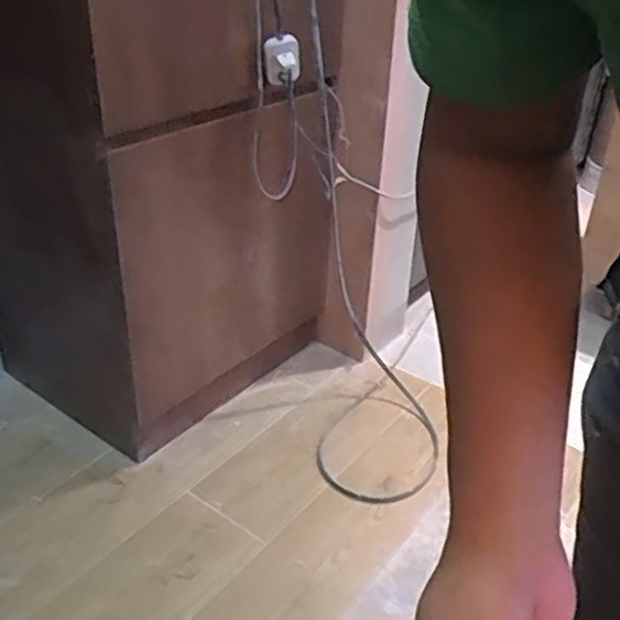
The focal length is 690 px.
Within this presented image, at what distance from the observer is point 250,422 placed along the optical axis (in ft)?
4.775

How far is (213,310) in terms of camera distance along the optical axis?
1.292 m

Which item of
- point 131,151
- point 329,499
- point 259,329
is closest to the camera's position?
point 131,151

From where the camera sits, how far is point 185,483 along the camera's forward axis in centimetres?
130.1

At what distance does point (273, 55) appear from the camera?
113.6 centimetres

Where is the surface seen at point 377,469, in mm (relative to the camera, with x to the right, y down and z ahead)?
(133, 316, 1360)

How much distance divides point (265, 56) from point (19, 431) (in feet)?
2.945

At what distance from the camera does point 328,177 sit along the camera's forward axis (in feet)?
4.206

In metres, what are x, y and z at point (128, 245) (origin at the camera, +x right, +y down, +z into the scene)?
(-0.278, -0.099, 1.061)

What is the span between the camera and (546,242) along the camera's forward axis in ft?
1.317

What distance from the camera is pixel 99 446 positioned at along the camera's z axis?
1.378 meters

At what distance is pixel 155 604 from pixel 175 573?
0.058 metres

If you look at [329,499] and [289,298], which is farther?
[289,298]

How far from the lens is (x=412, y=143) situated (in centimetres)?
135.6

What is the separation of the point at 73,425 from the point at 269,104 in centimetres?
77.2

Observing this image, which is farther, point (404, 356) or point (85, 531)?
point (404, 356)

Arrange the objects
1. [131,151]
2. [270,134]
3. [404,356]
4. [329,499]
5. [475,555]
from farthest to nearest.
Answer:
[404,356]
[329,499]
[270,134]
[131,151]
[475,555]

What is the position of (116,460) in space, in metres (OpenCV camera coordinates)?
(-0.377, 0.294, 1.350)

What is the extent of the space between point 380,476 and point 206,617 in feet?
1.405

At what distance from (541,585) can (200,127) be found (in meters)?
0.948

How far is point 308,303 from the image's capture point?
1547 mm

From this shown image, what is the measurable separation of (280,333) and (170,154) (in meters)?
0.529

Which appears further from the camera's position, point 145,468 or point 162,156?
point 145,468
